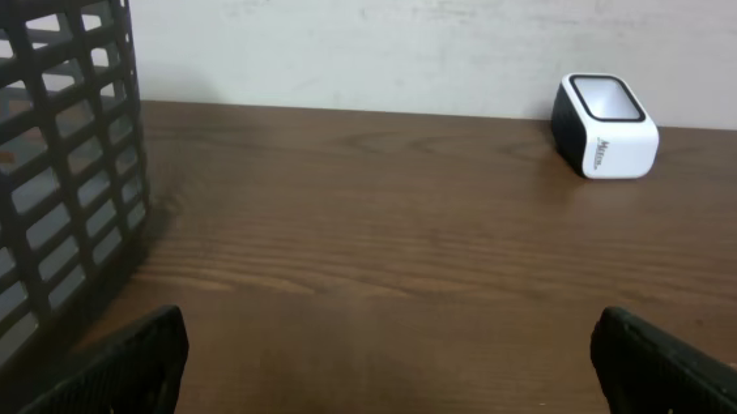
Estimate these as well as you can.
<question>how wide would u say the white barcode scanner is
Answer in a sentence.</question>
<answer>The width across the white barcode scanner works out to 4.6 inches.</answer>
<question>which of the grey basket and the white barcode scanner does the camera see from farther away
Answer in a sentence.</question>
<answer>Comparing how far the grey basket and the white barcode scanner are from the camera, the farther is the white barcode scanner.</answer>
